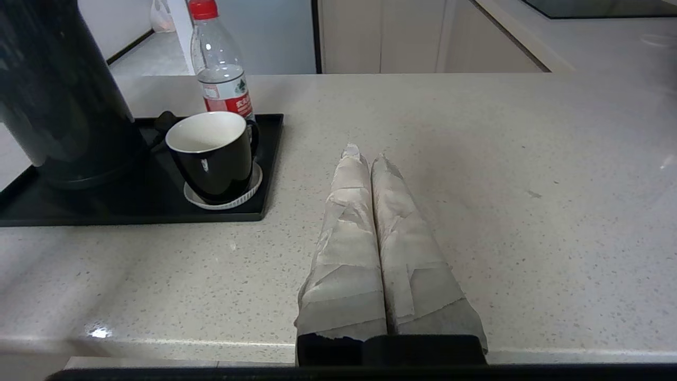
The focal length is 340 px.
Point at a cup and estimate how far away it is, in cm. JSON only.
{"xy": [222, 152], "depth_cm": 37.9}
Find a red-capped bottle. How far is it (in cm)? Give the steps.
Pixel: (215, 51)
Edge pixels: (193, 66), (240, 56)
Apparent size = √((240 - 193)² + (66 - 56)²) = 48 px
True size ≈ 6.4 cm
Depth = focal length × true size / apparent size = 340 × 6.4 / 48 = 45.3 cm
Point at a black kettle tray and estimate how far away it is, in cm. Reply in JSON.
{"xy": [142, 199], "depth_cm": 43.8}
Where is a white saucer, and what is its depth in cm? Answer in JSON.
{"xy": [193, 199], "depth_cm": 43.1}
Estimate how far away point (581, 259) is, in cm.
37.3
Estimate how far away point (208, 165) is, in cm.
38.2
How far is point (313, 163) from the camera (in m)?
0.488
